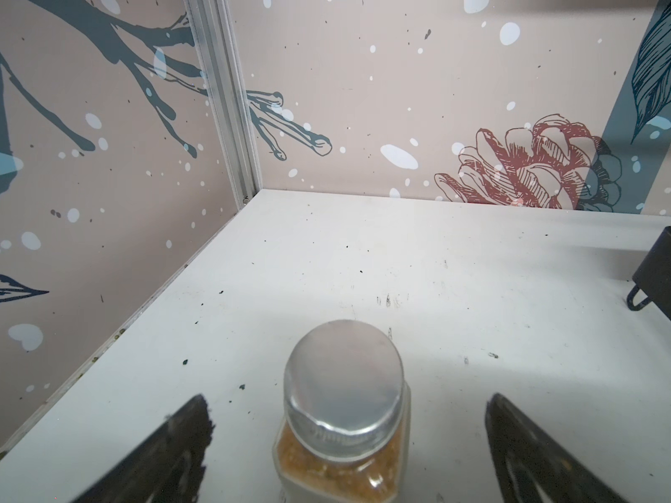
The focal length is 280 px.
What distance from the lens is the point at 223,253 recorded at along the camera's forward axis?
0.355 m

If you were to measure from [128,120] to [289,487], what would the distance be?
14.62 inches

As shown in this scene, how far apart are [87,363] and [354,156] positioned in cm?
41.9

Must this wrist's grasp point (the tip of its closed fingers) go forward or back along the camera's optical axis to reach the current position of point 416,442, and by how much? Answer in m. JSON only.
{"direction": "forward", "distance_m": 0.088}

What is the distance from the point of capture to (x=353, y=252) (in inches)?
13.51

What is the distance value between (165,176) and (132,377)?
241 mm

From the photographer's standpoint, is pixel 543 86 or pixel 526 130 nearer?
pixel 543 86

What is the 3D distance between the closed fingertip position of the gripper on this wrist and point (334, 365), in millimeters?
13

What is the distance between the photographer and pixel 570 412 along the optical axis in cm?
19.1

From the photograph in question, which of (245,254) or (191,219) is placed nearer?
(245,254)

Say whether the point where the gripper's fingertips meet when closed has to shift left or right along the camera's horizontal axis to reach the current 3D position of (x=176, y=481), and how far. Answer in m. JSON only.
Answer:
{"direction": "left", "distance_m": 0.048}

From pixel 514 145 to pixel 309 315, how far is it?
0.384 metres

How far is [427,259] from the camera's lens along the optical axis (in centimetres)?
32.4

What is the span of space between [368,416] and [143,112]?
395 millimetres

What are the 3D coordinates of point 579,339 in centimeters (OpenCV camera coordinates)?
(20.7, 6.9, 23.3)

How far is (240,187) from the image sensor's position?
0.516 meters

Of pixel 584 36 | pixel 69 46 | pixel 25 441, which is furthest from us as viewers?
pixel 584 36

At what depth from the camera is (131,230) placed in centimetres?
33.6

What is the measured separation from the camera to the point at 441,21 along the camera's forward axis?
14.04 inches

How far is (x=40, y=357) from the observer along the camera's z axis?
26.4 centimetres

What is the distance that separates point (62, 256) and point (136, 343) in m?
0.107

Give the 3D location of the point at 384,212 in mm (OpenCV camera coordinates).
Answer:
(74, -54, 414)

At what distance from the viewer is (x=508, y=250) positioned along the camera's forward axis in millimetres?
331

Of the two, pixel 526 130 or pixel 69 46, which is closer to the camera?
pixel 69 46

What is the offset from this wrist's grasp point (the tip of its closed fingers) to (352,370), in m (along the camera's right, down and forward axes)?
(0.003, -0.011, 0.003)

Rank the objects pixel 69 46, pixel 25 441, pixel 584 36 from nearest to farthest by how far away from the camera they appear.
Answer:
pixel 25 441
pixel 69 46
pixel 584 36

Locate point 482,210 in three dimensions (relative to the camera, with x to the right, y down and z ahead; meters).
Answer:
(0.215, -0.056, 0.404)
